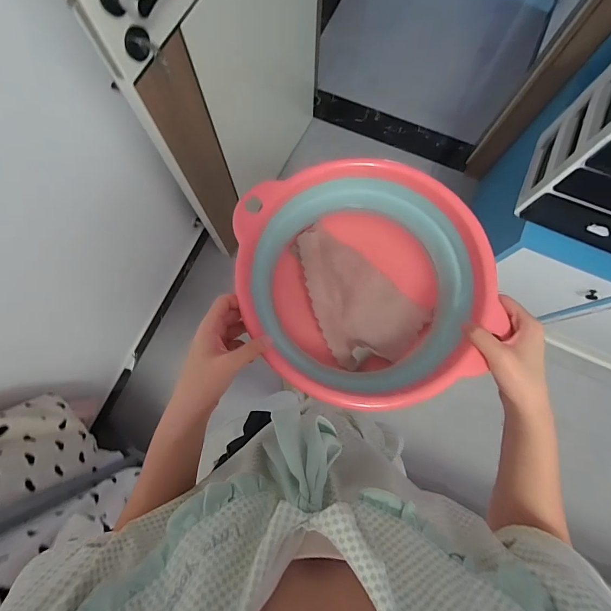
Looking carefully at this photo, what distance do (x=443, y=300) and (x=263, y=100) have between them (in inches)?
52.01

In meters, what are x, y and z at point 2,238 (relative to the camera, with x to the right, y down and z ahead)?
(-0.606, -0.135, 0.675)

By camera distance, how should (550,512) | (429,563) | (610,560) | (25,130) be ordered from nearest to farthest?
1. (429,563)
2. (550,512)
3. (25,130)
4. (610,560)

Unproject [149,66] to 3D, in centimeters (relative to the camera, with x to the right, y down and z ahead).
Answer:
(-29.1, -44.8, 62.4)

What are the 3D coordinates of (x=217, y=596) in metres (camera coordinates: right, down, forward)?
(-0.052, 0.170, 0.213)

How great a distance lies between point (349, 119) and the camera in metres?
1.708

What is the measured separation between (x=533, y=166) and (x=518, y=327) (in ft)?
2.707

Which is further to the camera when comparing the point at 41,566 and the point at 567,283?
the point at 567,283

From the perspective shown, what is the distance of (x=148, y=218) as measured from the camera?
44.74 inches

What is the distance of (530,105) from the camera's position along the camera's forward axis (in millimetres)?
1196

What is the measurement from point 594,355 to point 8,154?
2.118m

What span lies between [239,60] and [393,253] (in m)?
1.146

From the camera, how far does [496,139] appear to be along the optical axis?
1392mm

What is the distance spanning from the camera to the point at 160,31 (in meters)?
0.616

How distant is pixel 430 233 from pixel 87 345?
3.516 feet

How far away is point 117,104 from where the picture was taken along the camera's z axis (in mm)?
795

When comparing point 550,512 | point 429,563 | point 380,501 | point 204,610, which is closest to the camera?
point 204,610

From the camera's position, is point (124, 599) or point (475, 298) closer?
point (124, 599)

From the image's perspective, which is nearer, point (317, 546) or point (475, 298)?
point (317, 546)

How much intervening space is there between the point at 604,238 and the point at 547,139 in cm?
28.9

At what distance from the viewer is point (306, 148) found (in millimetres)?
1689

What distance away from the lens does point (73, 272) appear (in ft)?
3.004

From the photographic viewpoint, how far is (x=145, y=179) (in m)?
1.029
